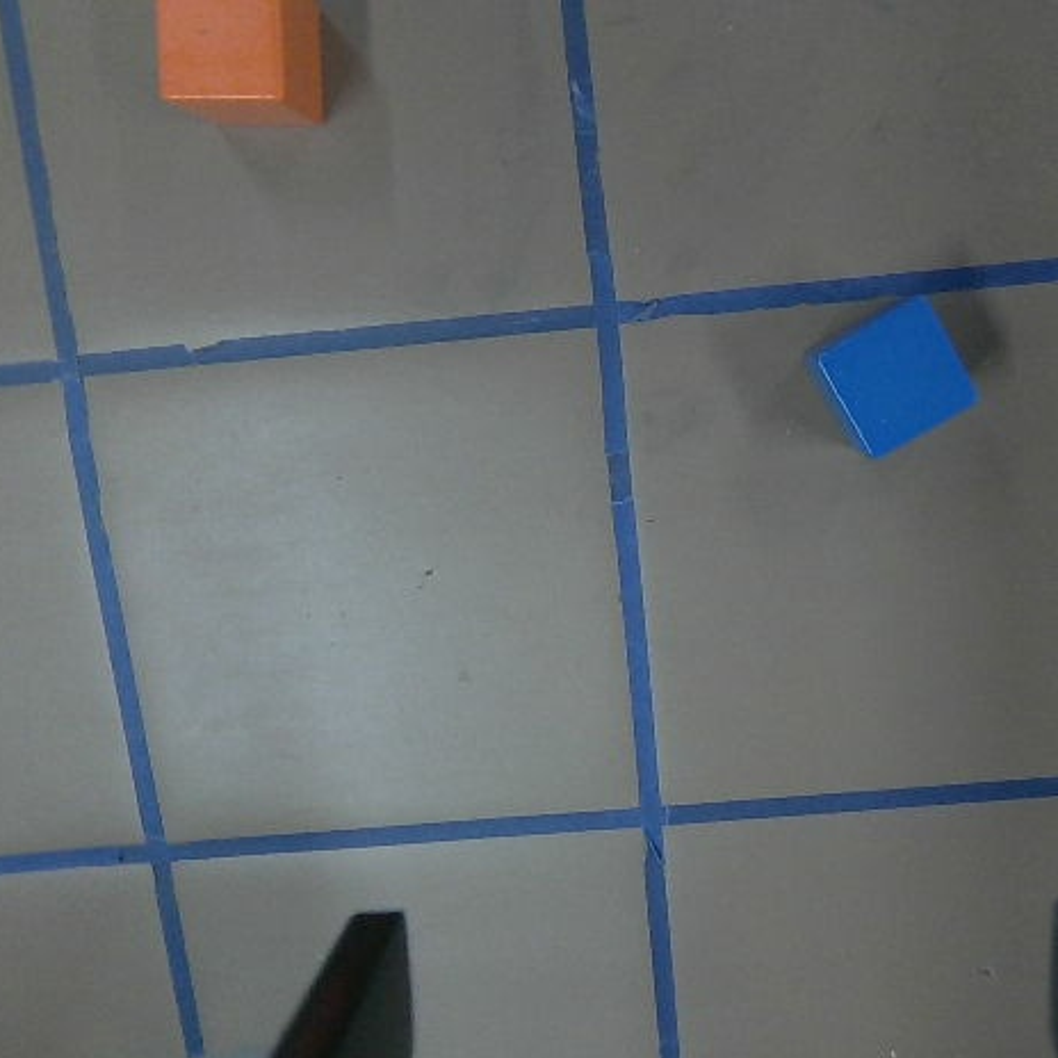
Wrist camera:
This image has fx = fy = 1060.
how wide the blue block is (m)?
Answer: 0.051 meters
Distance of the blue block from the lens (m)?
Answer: 0.424 meters
